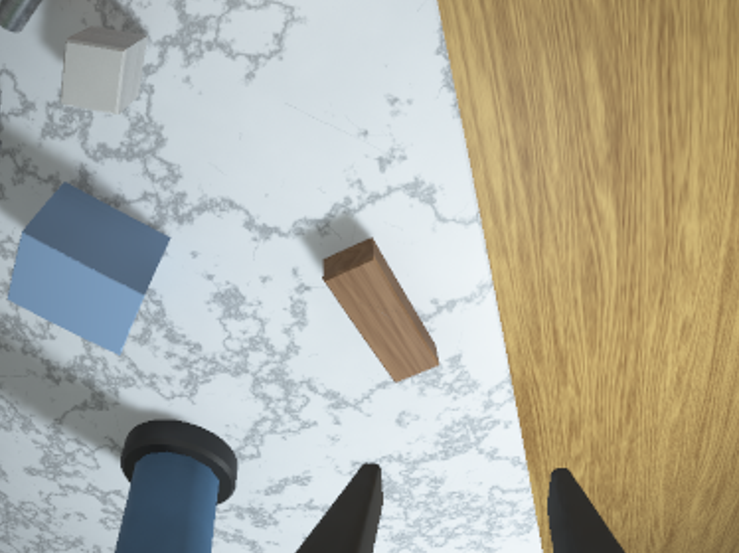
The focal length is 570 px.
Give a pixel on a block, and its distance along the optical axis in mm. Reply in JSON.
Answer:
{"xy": [103, 70], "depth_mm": 214}

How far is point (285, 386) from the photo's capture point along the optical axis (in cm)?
36.3

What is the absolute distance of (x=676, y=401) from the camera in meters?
1.35

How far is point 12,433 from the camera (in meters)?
0.39

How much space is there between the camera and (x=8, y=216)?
28.2 cm

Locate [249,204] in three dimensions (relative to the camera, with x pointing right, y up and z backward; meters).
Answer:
(-0.062, 0.037, -0.288)

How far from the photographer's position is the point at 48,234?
0.790ft

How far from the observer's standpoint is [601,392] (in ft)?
4.25

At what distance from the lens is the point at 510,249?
104.4 cm

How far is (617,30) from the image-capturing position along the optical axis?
0.80 m
